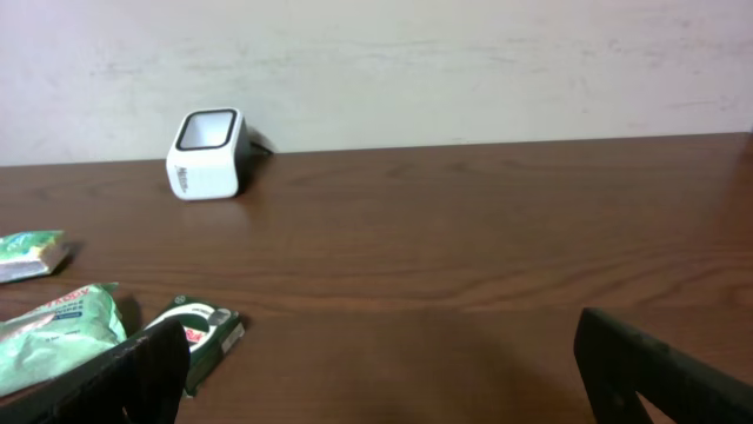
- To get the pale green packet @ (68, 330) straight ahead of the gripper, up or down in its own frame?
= down
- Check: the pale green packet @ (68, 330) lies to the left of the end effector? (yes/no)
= yes
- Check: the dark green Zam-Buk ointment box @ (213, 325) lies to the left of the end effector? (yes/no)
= yes
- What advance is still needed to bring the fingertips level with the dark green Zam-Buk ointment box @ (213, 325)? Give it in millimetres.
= 150
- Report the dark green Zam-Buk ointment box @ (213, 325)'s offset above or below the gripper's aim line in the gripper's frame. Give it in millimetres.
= 125 down
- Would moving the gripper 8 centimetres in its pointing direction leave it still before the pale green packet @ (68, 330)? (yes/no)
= yes
